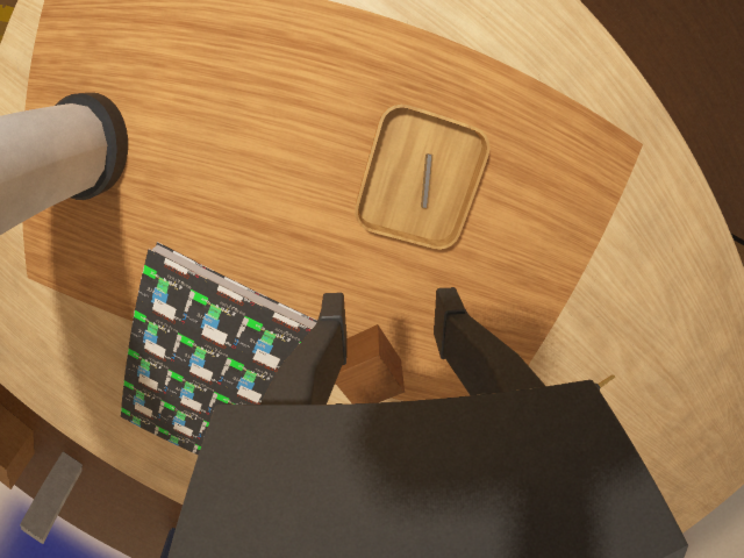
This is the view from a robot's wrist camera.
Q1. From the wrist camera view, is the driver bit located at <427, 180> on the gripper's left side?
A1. nope

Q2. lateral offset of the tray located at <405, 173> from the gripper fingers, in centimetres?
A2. 2.2 cm to the right

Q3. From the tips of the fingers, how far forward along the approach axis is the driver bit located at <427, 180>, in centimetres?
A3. about 13.7 cm

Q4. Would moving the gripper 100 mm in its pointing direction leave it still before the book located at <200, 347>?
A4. yep

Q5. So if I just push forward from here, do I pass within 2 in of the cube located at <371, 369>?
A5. nope

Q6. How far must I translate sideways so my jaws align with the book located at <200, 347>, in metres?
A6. 0.156 m to the left

